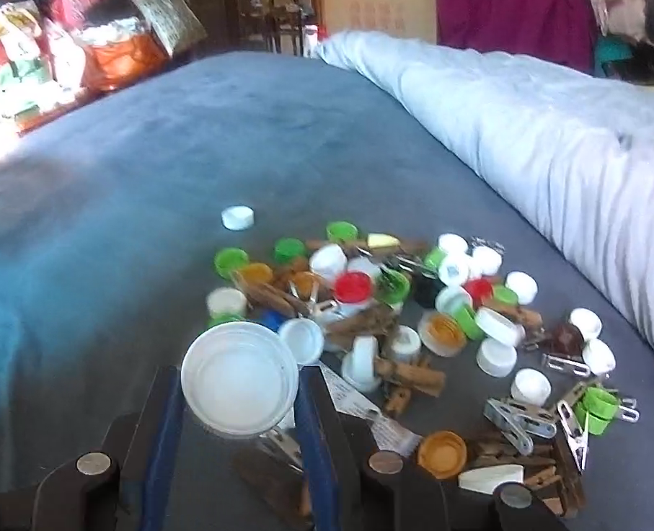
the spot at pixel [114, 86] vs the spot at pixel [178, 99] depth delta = 652 mm
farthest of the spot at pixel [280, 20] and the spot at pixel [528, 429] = The spot at pixel [280, 20]
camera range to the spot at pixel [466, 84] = 651 mm
